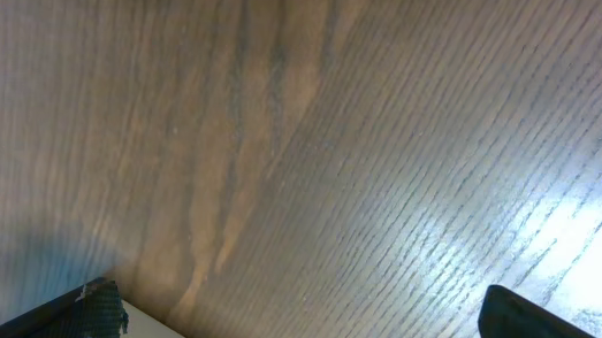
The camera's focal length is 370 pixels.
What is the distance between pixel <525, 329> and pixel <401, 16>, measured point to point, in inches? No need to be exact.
approx. 5 in
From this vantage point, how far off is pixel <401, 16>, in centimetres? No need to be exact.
approx. 17 cm
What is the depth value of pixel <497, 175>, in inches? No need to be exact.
approx. 7 in
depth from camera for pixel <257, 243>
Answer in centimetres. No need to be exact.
approx. 23 cm
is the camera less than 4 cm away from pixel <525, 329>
nope
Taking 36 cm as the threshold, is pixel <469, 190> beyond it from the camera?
nope
